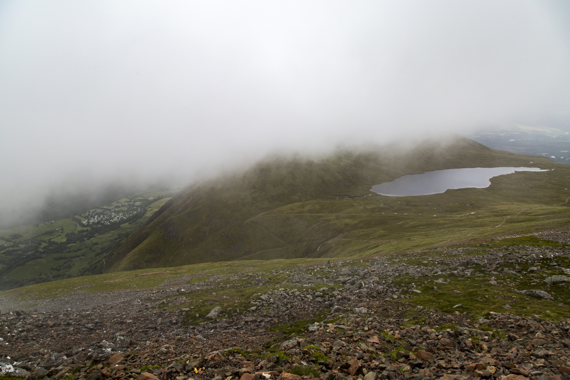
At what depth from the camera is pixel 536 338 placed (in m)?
13.7

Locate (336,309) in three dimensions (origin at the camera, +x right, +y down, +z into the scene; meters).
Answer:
(4.60, 10.89, 23.35)

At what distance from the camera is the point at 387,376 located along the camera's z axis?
1114 centimetres

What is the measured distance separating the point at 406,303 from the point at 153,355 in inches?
788

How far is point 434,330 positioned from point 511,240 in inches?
1494

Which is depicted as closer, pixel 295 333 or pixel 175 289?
pixel 295 333

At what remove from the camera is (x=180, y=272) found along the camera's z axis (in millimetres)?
67808

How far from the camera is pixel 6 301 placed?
47.4 m

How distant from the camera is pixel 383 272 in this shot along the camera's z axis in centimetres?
3354

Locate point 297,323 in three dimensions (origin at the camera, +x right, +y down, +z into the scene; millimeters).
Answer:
(1024, 11768, 22513)

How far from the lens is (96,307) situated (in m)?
33.9

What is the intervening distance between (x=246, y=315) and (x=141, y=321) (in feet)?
37.4

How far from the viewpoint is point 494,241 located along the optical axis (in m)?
44.1

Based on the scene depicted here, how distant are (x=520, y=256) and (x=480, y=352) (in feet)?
83.6

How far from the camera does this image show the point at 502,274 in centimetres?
2774

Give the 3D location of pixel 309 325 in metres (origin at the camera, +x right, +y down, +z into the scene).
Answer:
(1.95, 10.86, 20.51)

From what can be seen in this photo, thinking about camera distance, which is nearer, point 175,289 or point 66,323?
point 66,323

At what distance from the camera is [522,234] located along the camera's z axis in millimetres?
47195

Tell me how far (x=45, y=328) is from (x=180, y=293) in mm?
17480

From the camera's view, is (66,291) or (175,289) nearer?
(175,289)

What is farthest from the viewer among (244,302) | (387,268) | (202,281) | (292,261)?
(292,261)

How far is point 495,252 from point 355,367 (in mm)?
35551

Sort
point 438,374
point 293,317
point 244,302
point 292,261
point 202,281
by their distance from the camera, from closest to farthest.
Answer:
point 438,374 < point 293,317 < point 244,302 < point 202,281 < point 292,261
